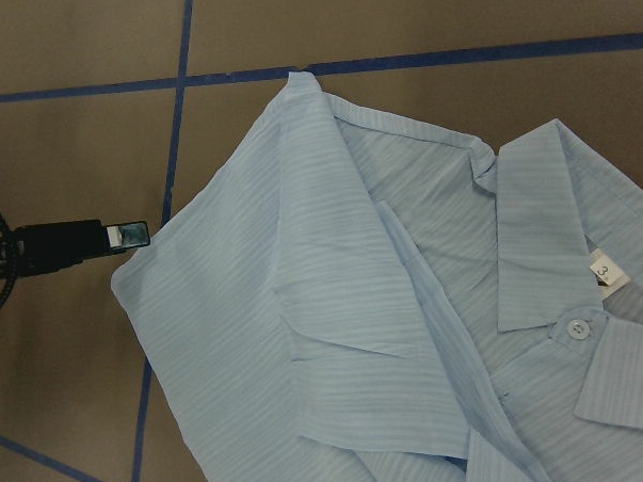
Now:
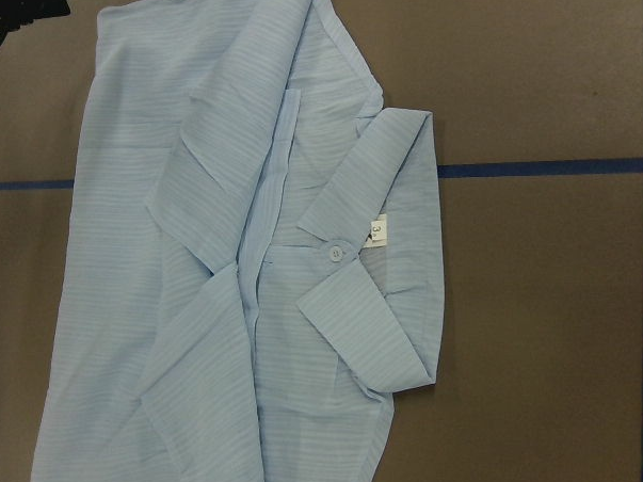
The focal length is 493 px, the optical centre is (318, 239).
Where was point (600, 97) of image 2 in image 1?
out of view
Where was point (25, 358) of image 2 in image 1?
hidden
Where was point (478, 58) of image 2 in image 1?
out of view
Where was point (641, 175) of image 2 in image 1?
out of view
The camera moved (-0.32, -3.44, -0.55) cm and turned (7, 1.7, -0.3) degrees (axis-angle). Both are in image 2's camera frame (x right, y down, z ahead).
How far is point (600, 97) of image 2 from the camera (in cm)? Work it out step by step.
Match in image 1: out of view, so can't triangulate
Depth ≈ 33.2 cm
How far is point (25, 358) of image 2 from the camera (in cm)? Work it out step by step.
Match in image 1: hidden, so can't triangulate
Depth ≈ 52.6 cm
